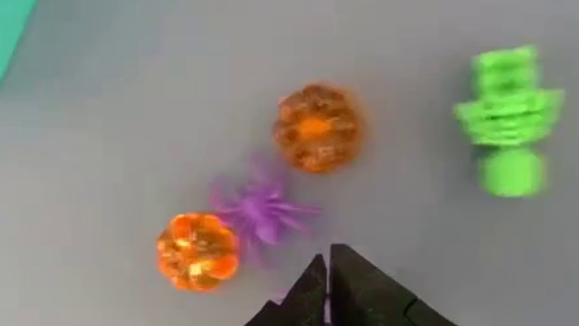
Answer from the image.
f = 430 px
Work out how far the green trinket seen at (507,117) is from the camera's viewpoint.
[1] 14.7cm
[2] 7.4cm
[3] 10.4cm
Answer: [3]
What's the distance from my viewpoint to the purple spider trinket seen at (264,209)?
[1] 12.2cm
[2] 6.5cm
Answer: [1]
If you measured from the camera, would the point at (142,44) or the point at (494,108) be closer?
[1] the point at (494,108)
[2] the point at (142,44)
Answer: [1]
